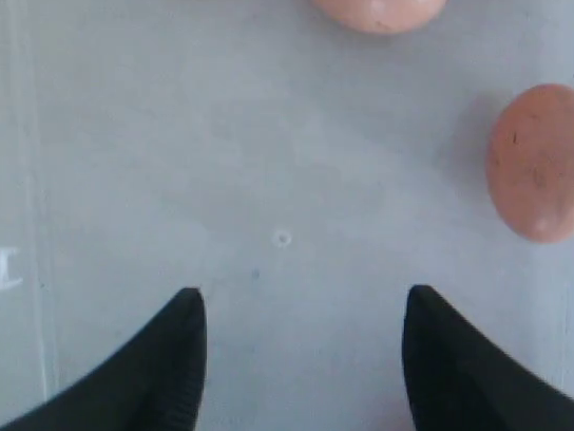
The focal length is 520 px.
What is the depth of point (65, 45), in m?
0.213
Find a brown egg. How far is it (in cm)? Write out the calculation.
Location: (548, 160)
Edge pixels: (548, 85), (548, 242)
Span in pixels = 242 - 85 = 157 px
Physical span: about 5.7 cm
Distance = focal length * physical span / span in pixels = 520 * 5.7 / 157 = 18.9 cm
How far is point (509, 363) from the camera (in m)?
0.086
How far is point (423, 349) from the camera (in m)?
0.104
